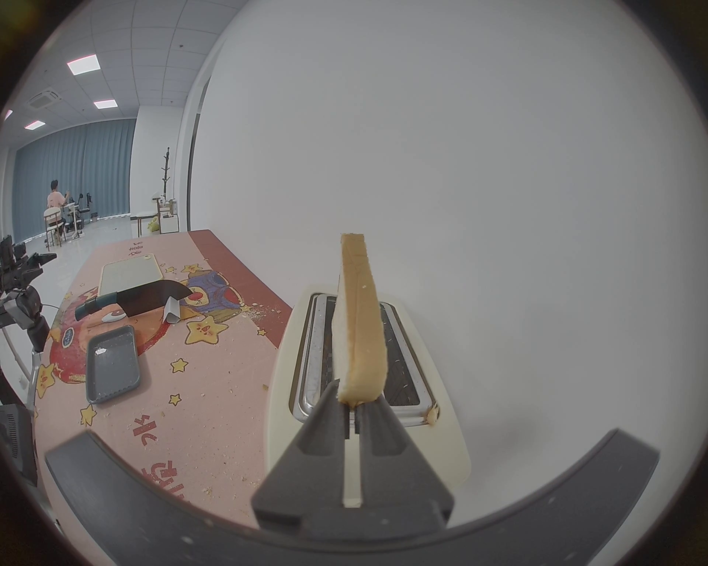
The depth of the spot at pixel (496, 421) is 183 millimeters.
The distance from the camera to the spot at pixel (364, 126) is 227 millimeters.
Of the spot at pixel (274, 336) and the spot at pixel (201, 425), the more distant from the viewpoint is the spot at pixel (274, 336).
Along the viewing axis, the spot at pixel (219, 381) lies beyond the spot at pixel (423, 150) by 36 millimeters.
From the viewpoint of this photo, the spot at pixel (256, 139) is 416 millimeters away.
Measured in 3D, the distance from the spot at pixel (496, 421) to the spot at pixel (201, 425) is 387 millimeters.
